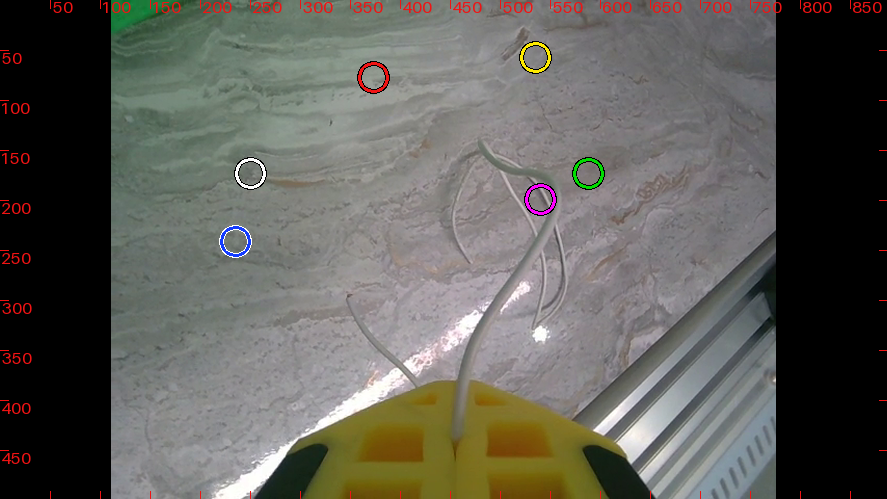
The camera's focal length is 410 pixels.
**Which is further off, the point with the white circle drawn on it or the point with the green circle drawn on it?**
the point with the green circle drawn on it

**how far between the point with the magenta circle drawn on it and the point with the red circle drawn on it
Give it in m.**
0.104 m

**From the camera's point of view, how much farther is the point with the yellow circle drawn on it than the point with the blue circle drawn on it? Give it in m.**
0.058 m

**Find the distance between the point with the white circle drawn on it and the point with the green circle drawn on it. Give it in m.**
0.175 m

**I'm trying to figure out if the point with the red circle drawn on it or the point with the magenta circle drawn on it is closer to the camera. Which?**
the point with the red circle drawn on it

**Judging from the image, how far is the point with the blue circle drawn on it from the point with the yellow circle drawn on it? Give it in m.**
0.175 m

